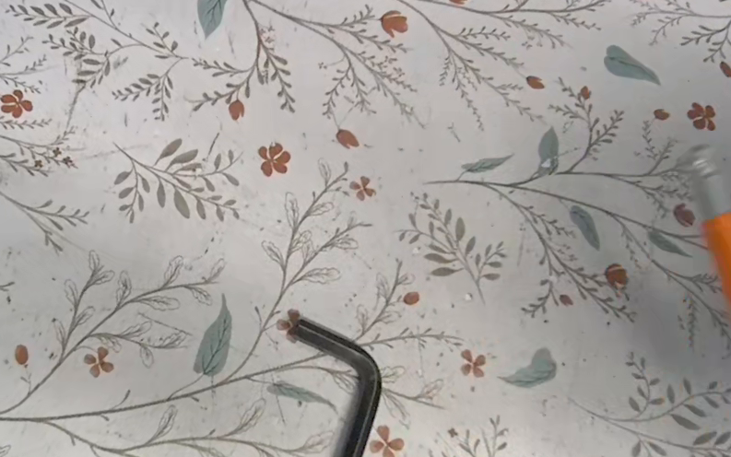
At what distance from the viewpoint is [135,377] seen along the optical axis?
0.249 m

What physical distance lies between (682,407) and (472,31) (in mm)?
205

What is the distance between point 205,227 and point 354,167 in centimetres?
8.1

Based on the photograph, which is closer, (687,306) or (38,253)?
(38,253)

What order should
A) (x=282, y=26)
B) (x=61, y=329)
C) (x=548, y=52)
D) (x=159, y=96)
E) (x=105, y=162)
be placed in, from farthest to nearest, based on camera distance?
(x=548, y=52)
(x=282, y=26)
(x=159, y=96)
(x=105, y=162)
(x=61, y=329)

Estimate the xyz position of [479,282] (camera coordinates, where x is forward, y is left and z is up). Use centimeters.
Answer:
(31.5, -5.0, -2.6)

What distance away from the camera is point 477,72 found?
36.5 cm

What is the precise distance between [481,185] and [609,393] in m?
0.108

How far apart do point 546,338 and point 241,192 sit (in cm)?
15.6

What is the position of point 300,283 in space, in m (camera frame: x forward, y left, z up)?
(0.288, 0.032, -0.024)

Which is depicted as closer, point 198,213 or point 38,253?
point 38,253

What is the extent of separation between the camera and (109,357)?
249mm

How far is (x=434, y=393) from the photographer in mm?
287

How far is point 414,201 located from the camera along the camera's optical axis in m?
0.323

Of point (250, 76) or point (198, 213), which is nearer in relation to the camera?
point (198, 213)

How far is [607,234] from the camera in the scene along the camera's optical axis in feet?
1.137

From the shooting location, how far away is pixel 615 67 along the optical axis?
39.2cm

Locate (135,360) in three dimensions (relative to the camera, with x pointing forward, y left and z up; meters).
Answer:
(0.252, 0.100, -0.053)

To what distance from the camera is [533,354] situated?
1.013ft

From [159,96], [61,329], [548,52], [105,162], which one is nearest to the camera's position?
[61,329]

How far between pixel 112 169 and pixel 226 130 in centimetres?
5.9

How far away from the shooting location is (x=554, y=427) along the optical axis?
0.297 metres

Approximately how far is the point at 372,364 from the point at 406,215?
7.6 centimetres
